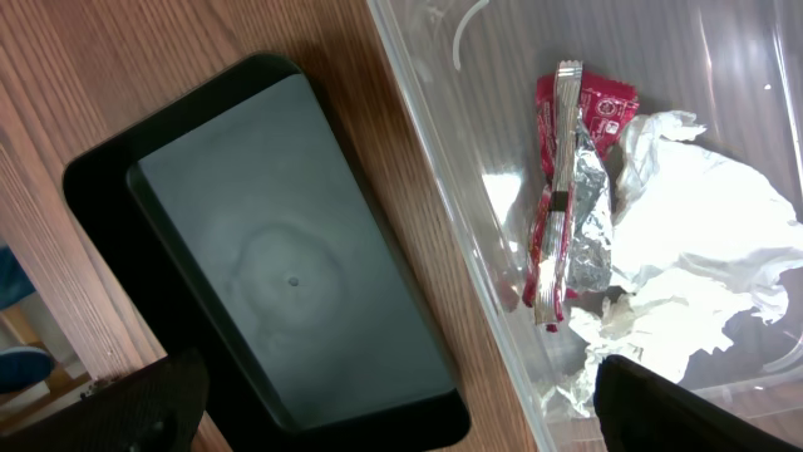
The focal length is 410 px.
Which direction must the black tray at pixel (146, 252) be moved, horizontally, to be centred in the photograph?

Right.

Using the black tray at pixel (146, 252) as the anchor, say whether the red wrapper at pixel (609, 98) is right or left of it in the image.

Right.

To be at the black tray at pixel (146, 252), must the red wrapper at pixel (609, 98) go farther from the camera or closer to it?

Farther.

